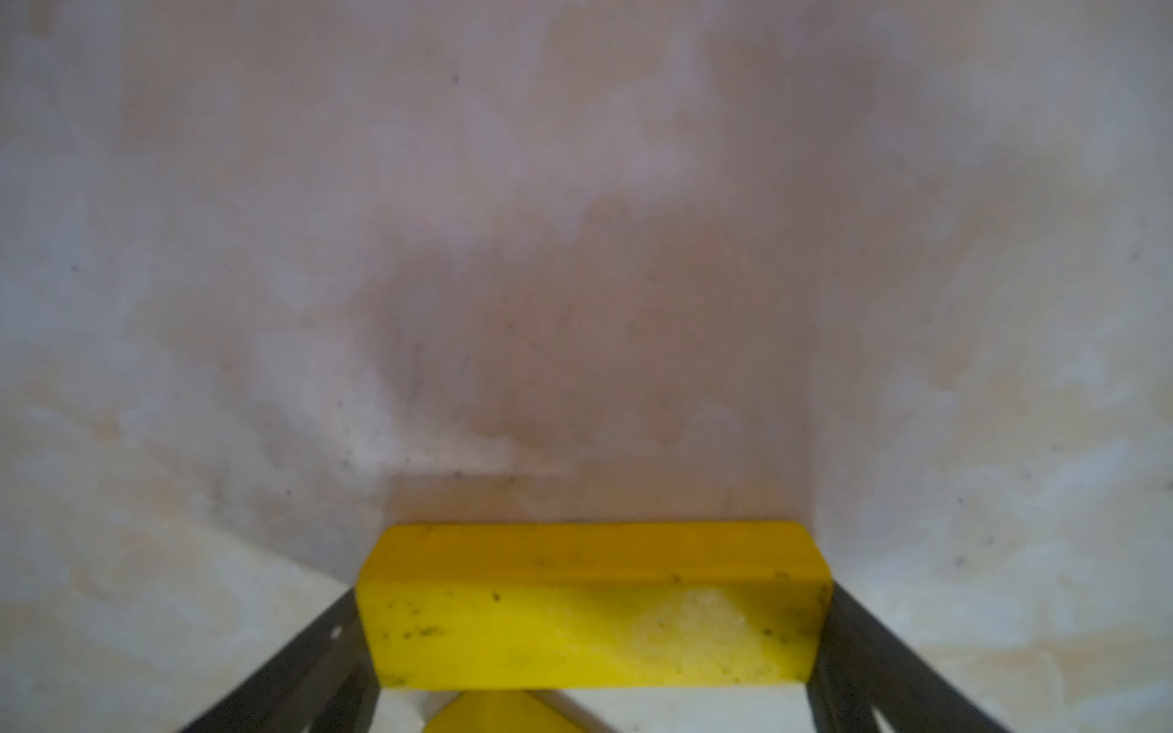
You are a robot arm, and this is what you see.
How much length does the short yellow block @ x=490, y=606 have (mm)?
close to 92 millimetres
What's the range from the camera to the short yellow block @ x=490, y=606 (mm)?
It's about 80 millimetres away.
